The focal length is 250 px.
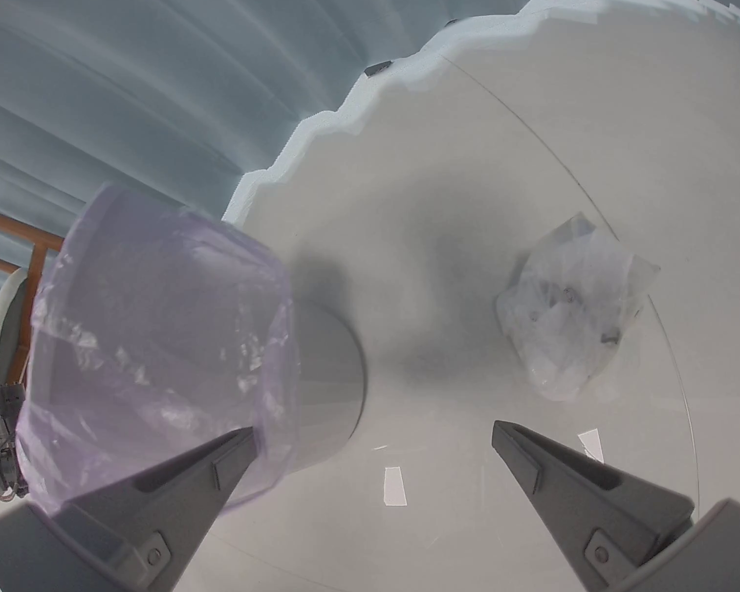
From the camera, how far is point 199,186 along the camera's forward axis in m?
0.505

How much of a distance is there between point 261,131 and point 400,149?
32.1 centimetres

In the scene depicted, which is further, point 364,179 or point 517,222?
point 364,179

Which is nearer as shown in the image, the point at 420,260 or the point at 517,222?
the point at 517,222

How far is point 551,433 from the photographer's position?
150 mm

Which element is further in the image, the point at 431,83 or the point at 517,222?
the point at 431,83

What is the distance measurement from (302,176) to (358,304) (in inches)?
11.48

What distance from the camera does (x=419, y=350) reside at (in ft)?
0.765

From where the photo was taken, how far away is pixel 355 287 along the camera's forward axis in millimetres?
298

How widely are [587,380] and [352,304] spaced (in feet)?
0.769

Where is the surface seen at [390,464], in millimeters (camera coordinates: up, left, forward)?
(-154, -18, 204)

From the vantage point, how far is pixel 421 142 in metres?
0.316

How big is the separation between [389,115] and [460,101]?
0.119 m

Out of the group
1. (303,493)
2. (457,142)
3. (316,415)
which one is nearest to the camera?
(316,415)

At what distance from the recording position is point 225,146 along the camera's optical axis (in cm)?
51.7

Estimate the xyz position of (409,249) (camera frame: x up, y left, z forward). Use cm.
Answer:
(5.2, -4.3, 27.4)

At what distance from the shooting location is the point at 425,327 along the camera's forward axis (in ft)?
0.778

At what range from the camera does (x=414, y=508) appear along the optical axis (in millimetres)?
178

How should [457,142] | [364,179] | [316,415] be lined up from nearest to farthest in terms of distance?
[316,415], [457,142], [364,179]

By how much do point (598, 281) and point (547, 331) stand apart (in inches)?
1.96

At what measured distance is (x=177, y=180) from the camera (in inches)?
18.25

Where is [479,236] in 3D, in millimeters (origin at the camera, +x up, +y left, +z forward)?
(59, -107, 235)
